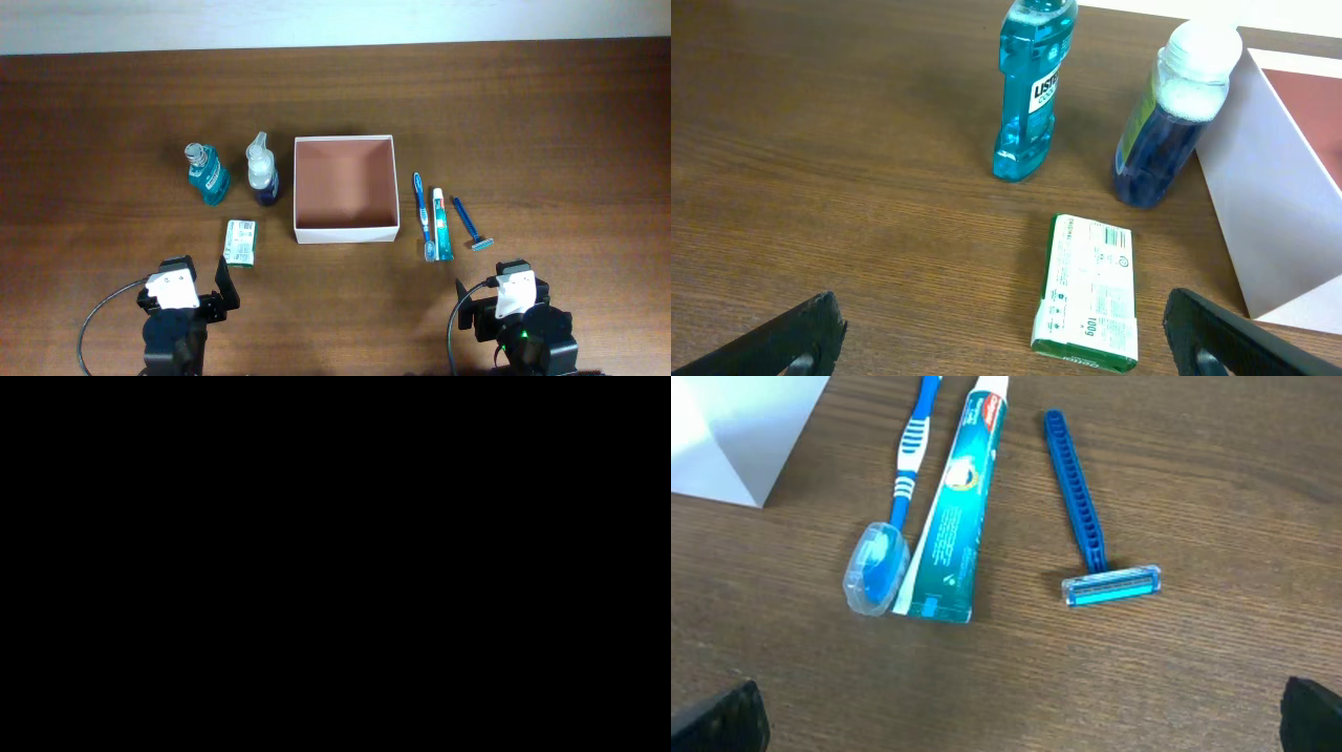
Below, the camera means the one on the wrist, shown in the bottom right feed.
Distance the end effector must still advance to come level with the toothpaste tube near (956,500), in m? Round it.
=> 0.15
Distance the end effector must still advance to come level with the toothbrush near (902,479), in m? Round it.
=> 0.17
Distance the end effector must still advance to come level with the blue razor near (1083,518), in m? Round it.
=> 0.15
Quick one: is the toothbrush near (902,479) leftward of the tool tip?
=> Yep.
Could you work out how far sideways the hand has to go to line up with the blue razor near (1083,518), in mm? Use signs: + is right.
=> +33
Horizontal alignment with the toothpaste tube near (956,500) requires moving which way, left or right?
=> left
